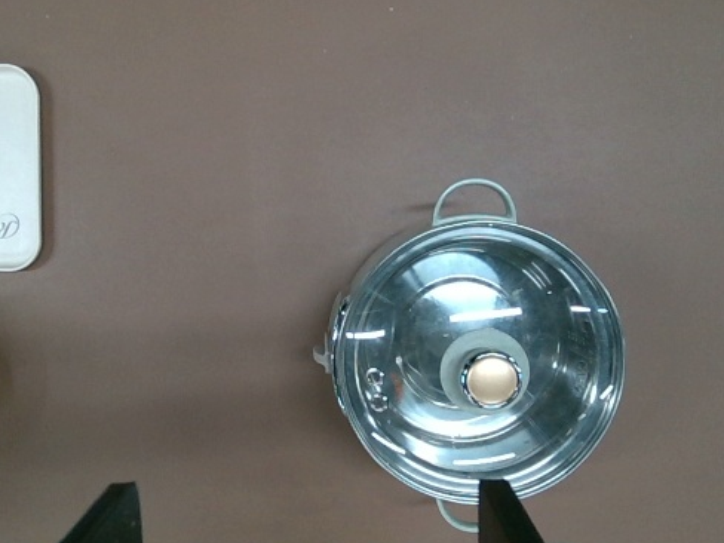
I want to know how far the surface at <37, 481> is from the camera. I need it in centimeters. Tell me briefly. The surface at <37, 481> lies at roughly 62.7cm from the camera.
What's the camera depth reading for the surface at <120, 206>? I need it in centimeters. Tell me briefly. The surface at <120, 206> is at a depth of 61.3cm.
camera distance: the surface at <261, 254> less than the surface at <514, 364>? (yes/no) No.
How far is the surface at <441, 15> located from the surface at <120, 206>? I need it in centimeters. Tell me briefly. Measured point to point, the surface at <441, 15> and the surface at <120, 206> are 39.4cm apart.
